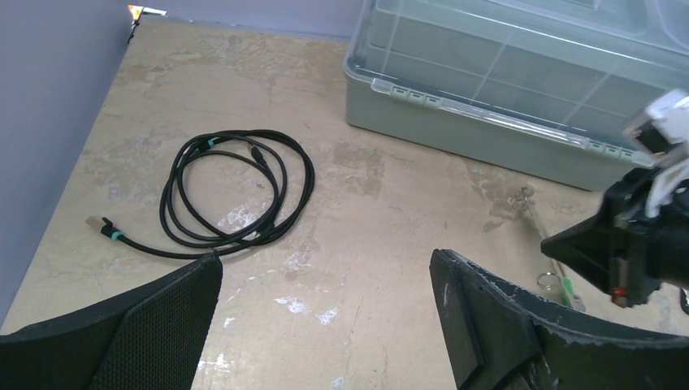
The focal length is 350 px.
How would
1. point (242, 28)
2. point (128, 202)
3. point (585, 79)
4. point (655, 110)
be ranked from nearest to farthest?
point (655, 110) < point (585, 79) < point (128, 202) < point (242, 28)

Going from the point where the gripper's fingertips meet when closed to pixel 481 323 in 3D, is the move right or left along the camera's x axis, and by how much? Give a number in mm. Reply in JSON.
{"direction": "right", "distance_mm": 45}

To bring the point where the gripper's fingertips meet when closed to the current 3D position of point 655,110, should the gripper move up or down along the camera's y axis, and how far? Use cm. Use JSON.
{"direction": "up", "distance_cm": 8.0}

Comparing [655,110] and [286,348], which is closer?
[655,110]

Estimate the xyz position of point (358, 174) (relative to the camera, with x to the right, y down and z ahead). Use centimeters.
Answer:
(1.2, -3.3, 48.1)

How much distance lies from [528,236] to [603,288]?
17.1 cm

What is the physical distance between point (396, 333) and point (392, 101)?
27.6cm

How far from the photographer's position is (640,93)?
0.360m

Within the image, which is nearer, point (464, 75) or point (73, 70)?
point (464, 75)

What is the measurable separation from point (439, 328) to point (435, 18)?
1.095 ft

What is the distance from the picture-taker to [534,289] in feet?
1.427

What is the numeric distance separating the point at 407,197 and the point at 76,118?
1.490 ft

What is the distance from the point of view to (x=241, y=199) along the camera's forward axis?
0.439m

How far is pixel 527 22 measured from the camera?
34.0 centimetres

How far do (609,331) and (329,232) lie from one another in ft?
1.238

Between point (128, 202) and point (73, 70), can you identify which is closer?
point (128, 202)

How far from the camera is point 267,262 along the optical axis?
408 millimetres

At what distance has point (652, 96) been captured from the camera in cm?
36.0

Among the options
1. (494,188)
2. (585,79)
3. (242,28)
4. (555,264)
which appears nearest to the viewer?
(585,79)

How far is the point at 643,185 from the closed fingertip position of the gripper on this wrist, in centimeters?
25.2

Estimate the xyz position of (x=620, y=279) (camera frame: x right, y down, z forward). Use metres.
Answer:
(0.214, 0.065, 0.272)

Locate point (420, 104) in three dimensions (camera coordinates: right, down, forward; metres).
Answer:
(0.084, -0.111, 0.413)

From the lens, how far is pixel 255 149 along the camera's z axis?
46.6cm

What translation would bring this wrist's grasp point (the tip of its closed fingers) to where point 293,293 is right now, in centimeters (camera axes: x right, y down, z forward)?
(-5.6, 8.4, 24.8)

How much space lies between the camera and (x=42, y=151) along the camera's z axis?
1.352 feet

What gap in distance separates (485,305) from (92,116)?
571 millimetres

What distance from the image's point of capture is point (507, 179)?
0.510 metres
